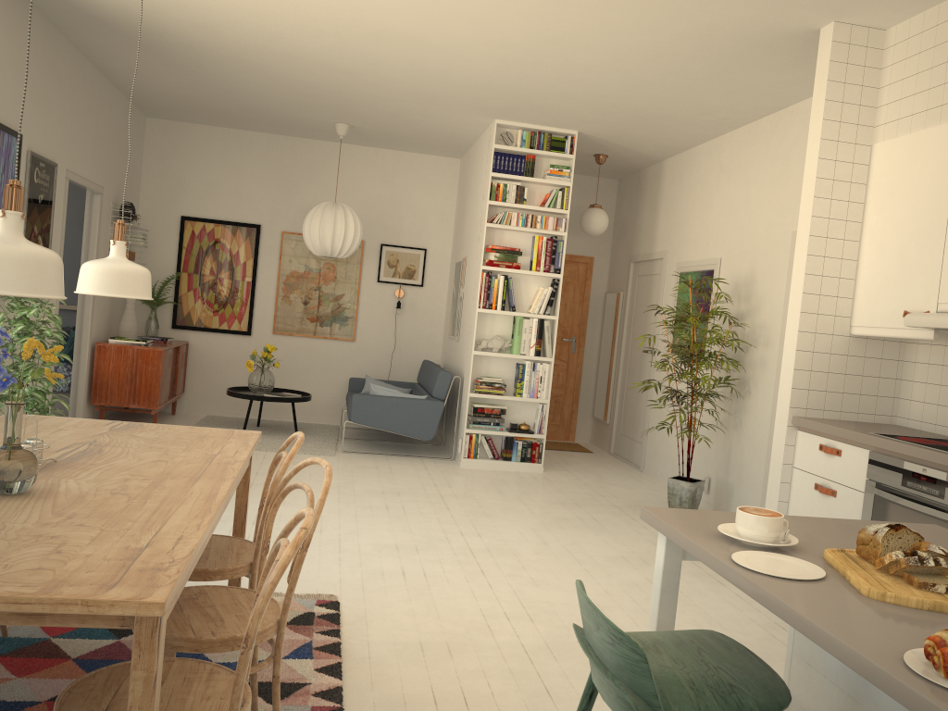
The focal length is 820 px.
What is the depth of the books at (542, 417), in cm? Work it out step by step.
Opposite edges: (544, 404), (538, 434)
Real span: about 26.2 cm
Apparent span = sqrt((544 - 538)^2 + (434 - 404)^2) = 31 px
Depth = focal length * real span / apparent span = 820 * 26.2 / 31 = 693.0 cm
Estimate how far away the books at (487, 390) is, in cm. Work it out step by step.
Opposite edges: (474, 389), (505, 392)
Real span: about 26.8 cm
Apparent span = sqrt((505 - 474)^2 + (392 - 389)^2) = 31 px
Depth = focal length * real span / apparent span = 820 * 26.8 / 31 = 708.9 cm
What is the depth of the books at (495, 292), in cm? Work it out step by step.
Opposite edges: (496, 277), (494, 309)
Real span: about 27.3 cm
Apparent span = sqrt((496 - 494)^2 + (309 - 277)^2) = 32 px
Depth = focal length * real span / apparent span = 820 * 27.3 / 32 = 699.6 cm
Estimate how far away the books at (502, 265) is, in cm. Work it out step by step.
Opposite edges: (484, 262), (520, 266)
Real span: about 30.7 cm
Apparent span = sqrt((520 - 484)^2 + (266 - 262)^2) = 36 px
Depth = focal length * real span / apparent span = 820 * 30.7 / 36 = 699.3 cm
